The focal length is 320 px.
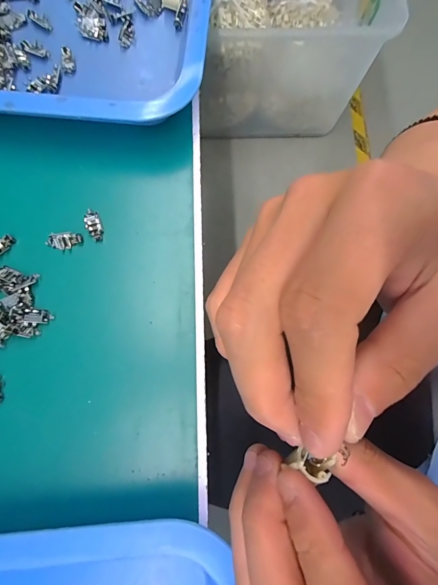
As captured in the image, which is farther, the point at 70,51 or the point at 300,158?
the point at 300,158

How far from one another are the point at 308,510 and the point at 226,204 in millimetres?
1094

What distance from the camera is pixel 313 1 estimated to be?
3.420 ft

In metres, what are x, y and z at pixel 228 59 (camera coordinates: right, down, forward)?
(0.025, -0.612, 0.846)

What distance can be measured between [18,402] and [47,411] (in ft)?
0.066

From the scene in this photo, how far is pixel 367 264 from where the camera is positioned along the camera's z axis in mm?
81

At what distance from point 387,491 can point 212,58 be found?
993 mm

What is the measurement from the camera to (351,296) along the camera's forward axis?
7.9 centimetres

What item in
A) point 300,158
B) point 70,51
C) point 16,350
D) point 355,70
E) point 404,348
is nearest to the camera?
point 404,348

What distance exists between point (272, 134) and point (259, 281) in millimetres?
1176

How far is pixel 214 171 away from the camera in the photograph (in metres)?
1.090

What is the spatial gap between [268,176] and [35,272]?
1008 millimetres

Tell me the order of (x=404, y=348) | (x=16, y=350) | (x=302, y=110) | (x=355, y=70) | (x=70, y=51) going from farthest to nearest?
(x=302, y=110)
(x=355, y=70)
(x=70, y=51)
(x=16, y=350)
(x=404, y=348)

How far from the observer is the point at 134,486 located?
8.81 inches

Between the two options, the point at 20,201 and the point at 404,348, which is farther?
the point at 20,201

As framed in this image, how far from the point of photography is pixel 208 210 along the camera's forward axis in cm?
112.4

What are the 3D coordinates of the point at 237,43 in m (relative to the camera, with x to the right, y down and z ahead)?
(0.045, -0.624, 0.807)

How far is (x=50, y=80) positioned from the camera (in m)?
0.280

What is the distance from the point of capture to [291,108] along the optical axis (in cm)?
102.9

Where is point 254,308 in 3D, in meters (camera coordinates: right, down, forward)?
(0.010, 0.005, 0.091)

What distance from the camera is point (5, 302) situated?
0.235m

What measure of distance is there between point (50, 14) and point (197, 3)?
14.1cm
